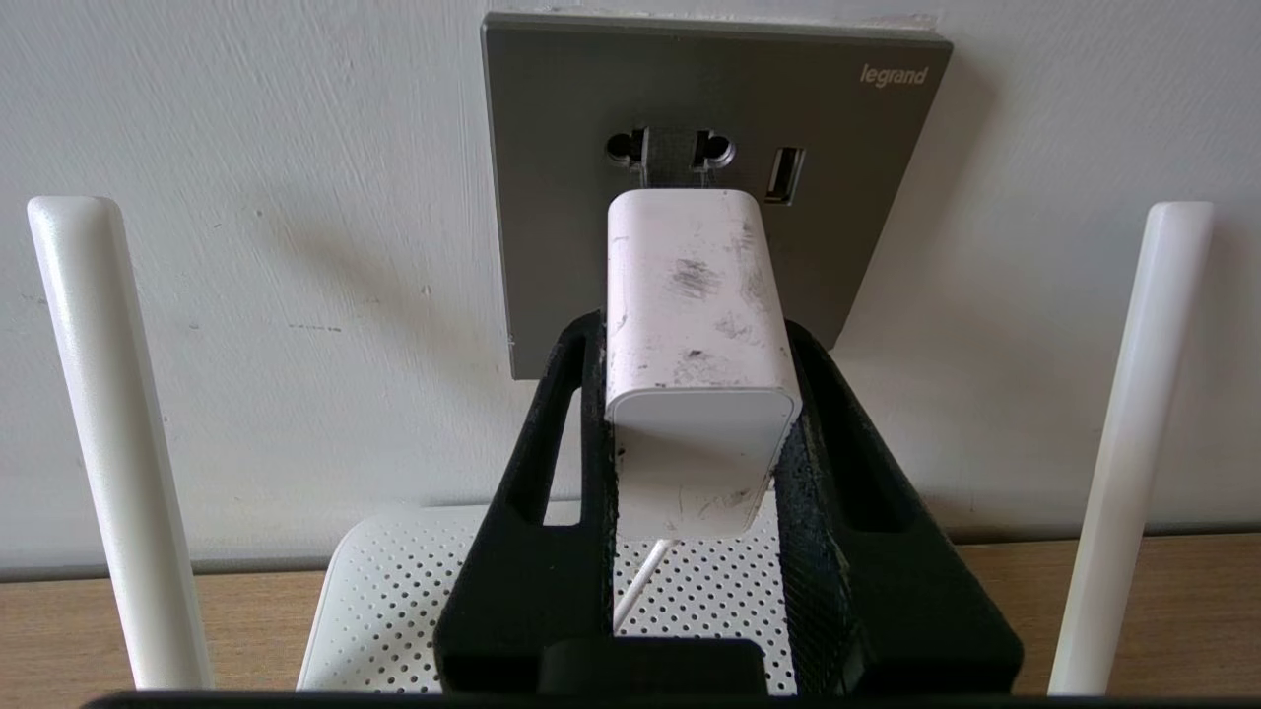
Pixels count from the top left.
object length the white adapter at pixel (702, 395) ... 7 cm.
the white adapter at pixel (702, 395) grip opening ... 3 cm.
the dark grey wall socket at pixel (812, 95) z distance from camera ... 12 cm.
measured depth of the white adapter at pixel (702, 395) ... 10 cm.
